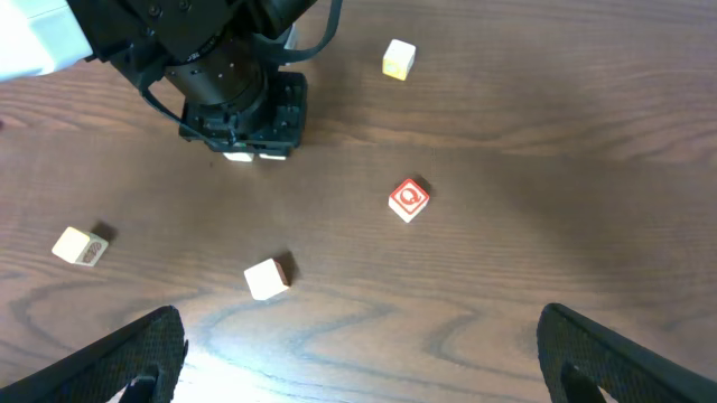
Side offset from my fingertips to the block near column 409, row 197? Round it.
I need to move sideways to line up with the block near column 409, row 197, and the move is 5 cm right.
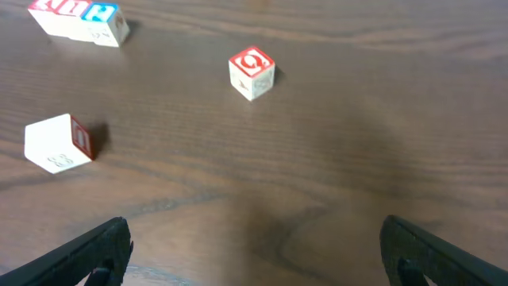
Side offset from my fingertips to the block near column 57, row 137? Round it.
I need to move sideways to line up with the block near column 57, row 137, and the move is 14 cm left.
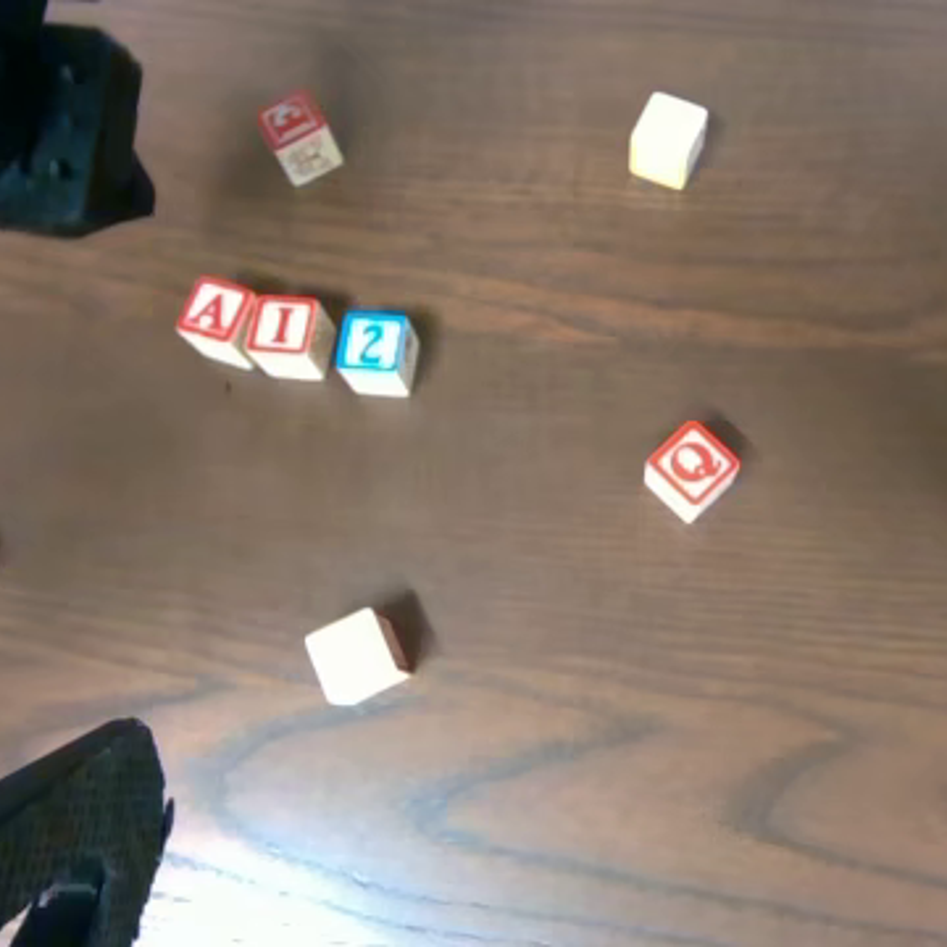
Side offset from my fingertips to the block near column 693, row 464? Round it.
I need to move sideways to line up with the block near column 693, row 464, and the move is 5 cm right.
